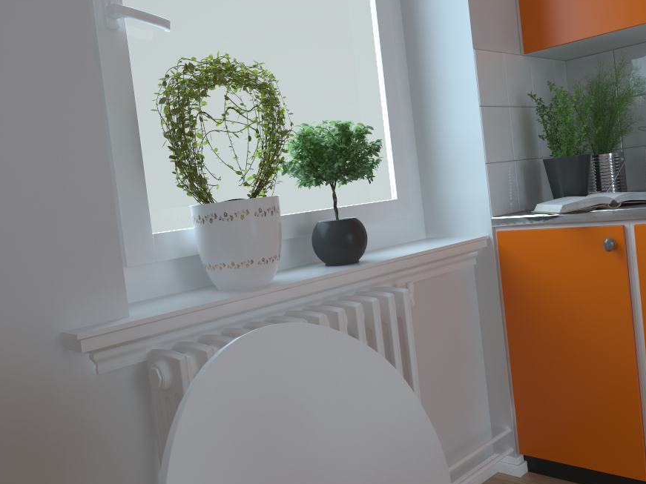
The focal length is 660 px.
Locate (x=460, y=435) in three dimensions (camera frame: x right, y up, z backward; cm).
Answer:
(44, -62, -215)

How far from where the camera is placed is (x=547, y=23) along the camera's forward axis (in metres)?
2.26

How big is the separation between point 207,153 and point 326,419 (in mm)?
1080

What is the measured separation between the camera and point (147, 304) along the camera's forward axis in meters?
1.47

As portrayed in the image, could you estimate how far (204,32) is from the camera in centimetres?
168

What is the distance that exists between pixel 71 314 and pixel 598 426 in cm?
157

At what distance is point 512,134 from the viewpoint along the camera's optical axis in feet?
7.49

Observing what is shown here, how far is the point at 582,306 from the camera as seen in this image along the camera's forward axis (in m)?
2.00

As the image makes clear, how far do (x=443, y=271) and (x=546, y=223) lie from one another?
34cm

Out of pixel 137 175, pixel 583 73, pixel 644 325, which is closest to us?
pixel 137 175

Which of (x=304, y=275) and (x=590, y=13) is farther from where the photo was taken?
(x=590, y=13)

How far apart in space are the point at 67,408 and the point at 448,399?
126cm

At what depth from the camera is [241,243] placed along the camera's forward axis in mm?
1490

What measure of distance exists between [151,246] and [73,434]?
0.47 meters

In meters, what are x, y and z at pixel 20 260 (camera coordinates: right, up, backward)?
(-0.55, -0.03, -1.18)

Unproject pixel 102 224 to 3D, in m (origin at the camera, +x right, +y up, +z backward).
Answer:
(-0.44, 0.03, -1.29)

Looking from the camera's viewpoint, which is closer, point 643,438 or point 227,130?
point 227,130

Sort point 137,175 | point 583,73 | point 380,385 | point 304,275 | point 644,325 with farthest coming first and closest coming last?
1. point 583,73
2. point 644,325
3. point 304,275
4. point 137,175
5. point 380,385

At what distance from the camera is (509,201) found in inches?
88.7

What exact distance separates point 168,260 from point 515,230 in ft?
3.67

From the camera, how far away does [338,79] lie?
2.04 meters

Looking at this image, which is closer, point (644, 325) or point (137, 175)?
point (137, 175)

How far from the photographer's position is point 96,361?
1259 millimetres
